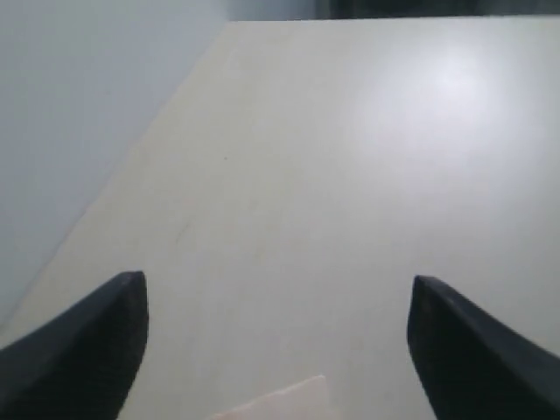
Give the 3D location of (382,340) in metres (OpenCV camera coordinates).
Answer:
(0.084, 0.120, 0.346)

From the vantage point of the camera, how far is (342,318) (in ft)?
1.20

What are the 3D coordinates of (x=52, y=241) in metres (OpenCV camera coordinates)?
(-0.253, 0.057, 0.489)

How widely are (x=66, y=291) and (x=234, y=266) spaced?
181mm

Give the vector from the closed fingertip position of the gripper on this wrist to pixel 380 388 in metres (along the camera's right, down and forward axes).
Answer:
(0.074, 0.115, 0.203)

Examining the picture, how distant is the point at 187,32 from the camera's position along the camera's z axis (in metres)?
0.69

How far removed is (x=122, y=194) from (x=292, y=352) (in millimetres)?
302

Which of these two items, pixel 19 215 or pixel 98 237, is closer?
pixel 19 215

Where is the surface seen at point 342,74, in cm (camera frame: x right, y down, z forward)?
(9.3, -16.8, 62.8)

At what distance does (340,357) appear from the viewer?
0.34m

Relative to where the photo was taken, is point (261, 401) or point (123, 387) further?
point (261, 401)

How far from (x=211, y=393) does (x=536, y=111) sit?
45.7cm

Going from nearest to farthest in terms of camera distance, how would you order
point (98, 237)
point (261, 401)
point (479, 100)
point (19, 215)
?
point (261, 401)
point (19, 215)
point (98, 237)
point (479, 100)

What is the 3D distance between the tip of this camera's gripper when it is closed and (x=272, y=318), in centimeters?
27.2

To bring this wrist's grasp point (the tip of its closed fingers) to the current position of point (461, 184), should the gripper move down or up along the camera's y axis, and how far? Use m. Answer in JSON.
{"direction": "up", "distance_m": 0.038}

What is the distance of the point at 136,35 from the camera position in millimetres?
578

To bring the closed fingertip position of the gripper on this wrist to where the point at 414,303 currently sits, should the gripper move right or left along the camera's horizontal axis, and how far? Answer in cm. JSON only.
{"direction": "right", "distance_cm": 3.5}

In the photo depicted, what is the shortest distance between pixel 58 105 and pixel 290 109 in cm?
28.3

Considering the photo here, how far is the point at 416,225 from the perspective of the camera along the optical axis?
16.48 inches

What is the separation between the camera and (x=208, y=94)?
659 mm

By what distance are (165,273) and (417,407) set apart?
259mm

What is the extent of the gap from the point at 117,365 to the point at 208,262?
0.34m

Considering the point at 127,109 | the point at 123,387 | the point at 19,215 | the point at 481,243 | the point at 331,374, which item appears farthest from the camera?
the point at 127,109

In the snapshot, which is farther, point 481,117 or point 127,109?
point 127,109

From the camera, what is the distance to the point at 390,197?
45.0 centimetres

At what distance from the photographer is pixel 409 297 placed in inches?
14.49

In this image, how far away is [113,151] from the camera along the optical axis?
56.1 centimetres
